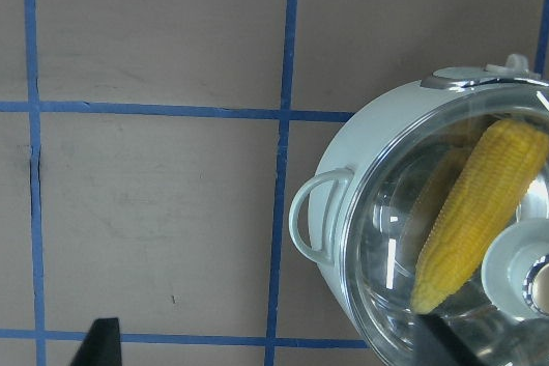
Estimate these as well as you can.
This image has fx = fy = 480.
sensor-to-pot seen at [347, 164] distance (m):
0.365
end effector line-up move for the pot seen at [347, 164] (m; use signs: + is left and up):
-0.080, 0.029
